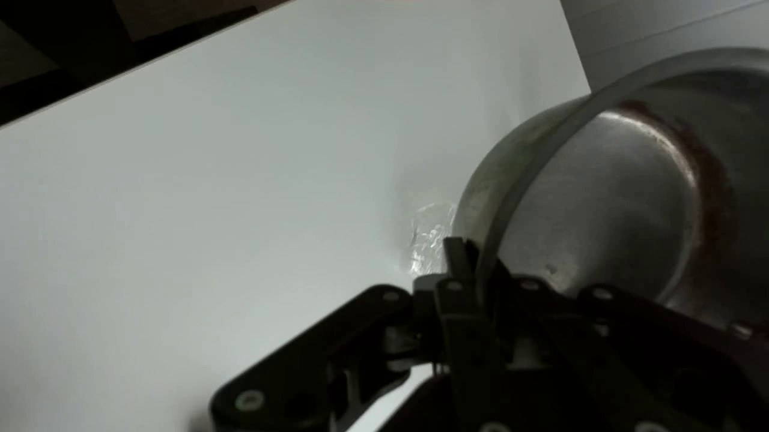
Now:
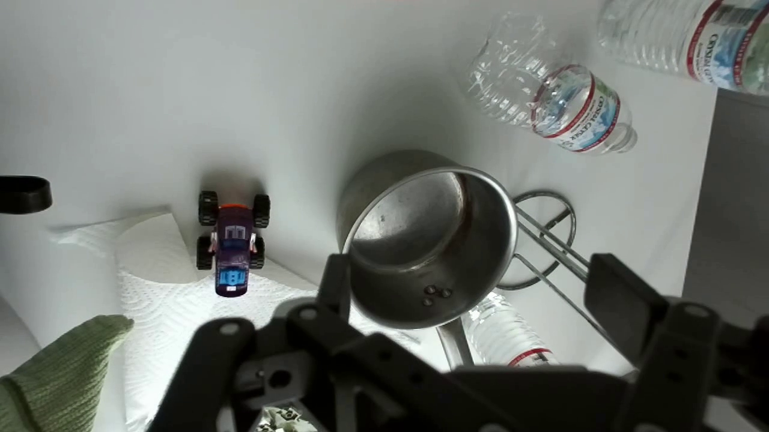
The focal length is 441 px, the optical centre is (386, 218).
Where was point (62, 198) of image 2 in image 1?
out of view
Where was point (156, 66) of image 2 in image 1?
[137, 338]
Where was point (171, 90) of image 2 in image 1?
[152, 354]
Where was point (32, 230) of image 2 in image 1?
out of view
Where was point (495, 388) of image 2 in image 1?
on the gripper
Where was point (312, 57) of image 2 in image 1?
[273, 287]
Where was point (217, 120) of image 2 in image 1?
[198, 367]
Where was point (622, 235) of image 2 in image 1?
hidden
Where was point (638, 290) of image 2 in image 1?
on the gripper
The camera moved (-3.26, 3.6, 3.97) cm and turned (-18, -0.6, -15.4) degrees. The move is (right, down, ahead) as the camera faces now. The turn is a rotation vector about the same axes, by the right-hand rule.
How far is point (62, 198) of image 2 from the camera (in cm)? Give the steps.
In image 1: out of view, so can't triangulate
Depth by eye ≈ 32.5 cm
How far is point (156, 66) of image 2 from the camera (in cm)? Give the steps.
In image 1: (137, 338)
Lens distortion: small
Corrected for the turn = (137, 338) rotated by (18, 0.6, 15.4) degrees = (142, 130)
Shift in y = 130 − 66 = 64 px
Pixels from centre = 130 − 218 = -88 px
Depth = (focal length × move down − pixels from centre × move ahead) / shift = (441 × 3.6 − (-88) × 3.97) / 64 = (1587.6 − (-349.36)) / 64 = 1936.96 / 64 = 30.3 cm
